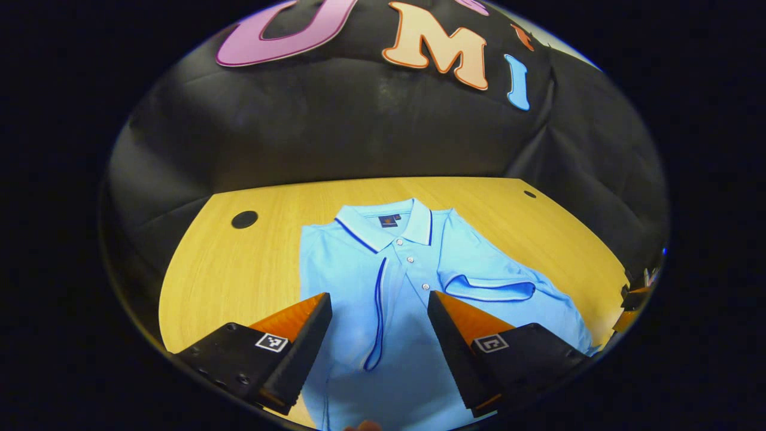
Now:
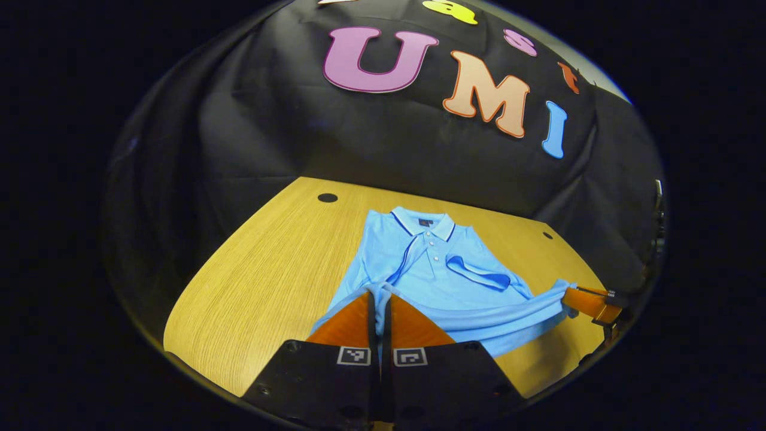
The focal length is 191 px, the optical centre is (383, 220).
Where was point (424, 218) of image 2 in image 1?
[386, 214]
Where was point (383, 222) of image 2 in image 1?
[327, 241]
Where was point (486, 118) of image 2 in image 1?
[442, 69]
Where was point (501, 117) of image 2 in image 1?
[459, 67]
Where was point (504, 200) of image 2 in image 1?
[475, 164]
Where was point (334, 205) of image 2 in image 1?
[254, 229]
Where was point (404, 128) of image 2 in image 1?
[328, 93]
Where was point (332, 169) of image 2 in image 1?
[245, 173]
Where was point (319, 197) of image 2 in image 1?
[234, 222]
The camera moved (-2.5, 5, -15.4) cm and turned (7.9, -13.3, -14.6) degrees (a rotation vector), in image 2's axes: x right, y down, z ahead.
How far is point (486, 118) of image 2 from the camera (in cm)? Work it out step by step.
In image 1: (442, 69)
Lens distortion: too large to triangulate
Depth by eye: about 44.6 cm
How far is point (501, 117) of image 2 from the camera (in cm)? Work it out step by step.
In image 1: (459, 67)
Lens distortion: too large to triangulate
Depth by eye: about 43.7 cm
